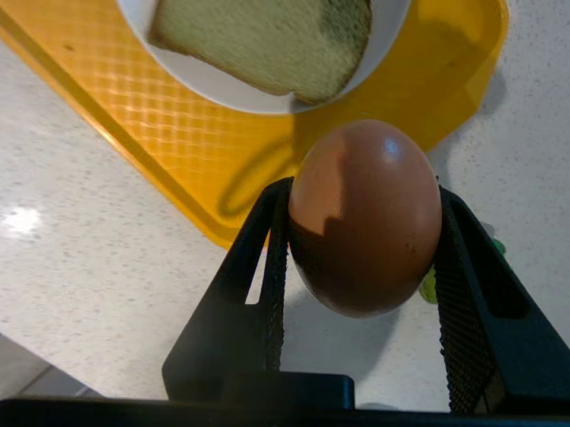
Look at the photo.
Not the pixel distance, the real one: how far is the surface at [321, 165] from the surface at [459, 266]? Roughly is fine. Reply in plain English.
=> The segment joining the surface at [321, 165] and the surface at [459, 266] has a length of 4 centimetres.
Would you say the brown egg near [366, 216] or the pale green bread near [263, 41] is farther from the camera? Reply in plain English.
=> In terms of distance to the camera, between the brown egg near [366, 216] and the pale green bread near [263, 41] the larger belongs to the pale green bread.
I want the depth gap: how far behind the surface at [321, 165] is the surface at [60, 223]? Roughly is fine. Reply in plain English.
=> The camera's distance to the surface at [60, 223] is greater than its distance to the surface at [321, 165] by 23 centimetres.
